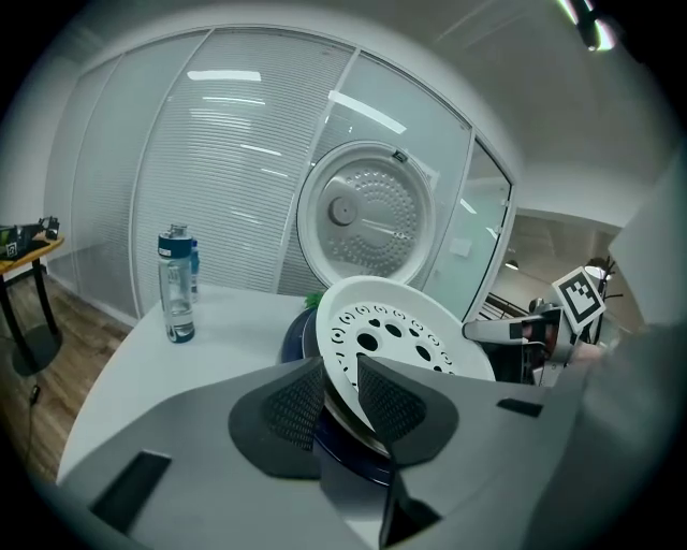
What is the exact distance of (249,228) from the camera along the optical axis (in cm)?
80.9

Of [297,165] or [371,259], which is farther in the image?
[297,165]

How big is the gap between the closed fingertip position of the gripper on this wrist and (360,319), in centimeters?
7.3

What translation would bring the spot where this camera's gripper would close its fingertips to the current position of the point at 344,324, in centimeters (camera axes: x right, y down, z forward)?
(-0.5, -0.3, 5.8)

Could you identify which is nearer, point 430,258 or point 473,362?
point 473,362

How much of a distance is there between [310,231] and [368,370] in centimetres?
18.7

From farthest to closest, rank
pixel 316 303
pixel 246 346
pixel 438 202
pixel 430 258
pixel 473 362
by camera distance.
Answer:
1. pixel 430 258
2. pixel 438 202
3. pixel 316 303
4. pixel 246 346
5. pixel 473 362

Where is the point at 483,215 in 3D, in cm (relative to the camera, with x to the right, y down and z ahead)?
(149.6, -65.7, 132.5)

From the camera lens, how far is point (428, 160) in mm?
903

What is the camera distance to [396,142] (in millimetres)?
824

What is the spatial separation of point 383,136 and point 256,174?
0.785 metres

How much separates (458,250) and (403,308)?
6.962ft

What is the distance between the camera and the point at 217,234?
77.1cm

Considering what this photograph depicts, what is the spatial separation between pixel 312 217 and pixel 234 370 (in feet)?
1.127

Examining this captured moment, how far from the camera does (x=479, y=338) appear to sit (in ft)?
0.530

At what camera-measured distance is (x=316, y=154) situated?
30.08 inches

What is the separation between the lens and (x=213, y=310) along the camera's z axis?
1.384 ft

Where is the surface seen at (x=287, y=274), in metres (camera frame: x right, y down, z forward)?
(-0.329, -0.020, 0.958)

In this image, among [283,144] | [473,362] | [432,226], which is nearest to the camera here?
[473,362]

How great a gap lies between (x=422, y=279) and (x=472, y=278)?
3.156 ft

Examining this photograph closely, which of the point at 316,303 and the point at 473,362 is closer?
the point at 473,362

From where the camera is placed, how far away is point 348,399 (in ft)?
0.322

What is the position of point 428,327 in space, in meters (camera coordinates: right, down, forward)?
(0.126, 0.071, 0.212)

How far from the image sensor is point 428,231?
0.303 meters

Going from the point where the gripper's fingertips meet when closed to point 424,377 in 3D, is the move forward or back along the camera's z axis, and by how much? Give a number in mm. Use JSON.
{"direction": "back", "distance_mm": 39}

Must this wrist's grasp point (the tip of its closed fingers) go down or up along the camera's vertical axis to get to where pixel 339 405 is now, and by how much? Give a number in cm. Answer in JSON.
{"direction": "down", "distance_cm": 3.8}

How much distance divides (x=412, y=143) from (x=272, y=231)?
3.499ft
